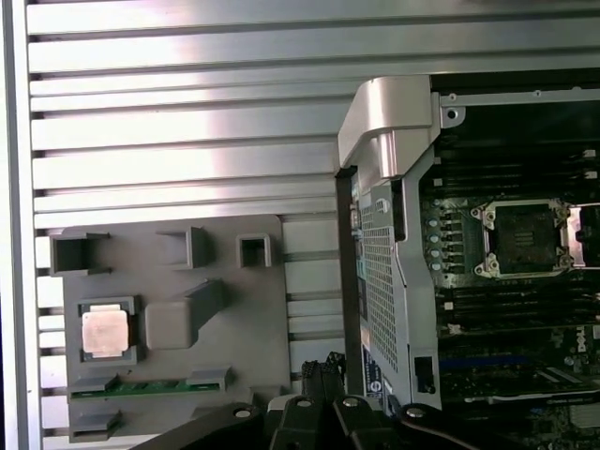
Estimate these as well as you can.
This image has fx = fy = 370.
[INFO] distance from camera to the point at (221,262): 36.7 centimetres
[INFO] nearer of the point at (395,296) and the point at (147,294): The point at (395,296)
[INFO] camera-to-point at (531,156) distance: 35.9 centimetres
[INFO] the point at (406,113) observed depth: 20.7 centimetres
[INFO] line length the point at (221,262) to the point at (406,113): 23.2 centimetres
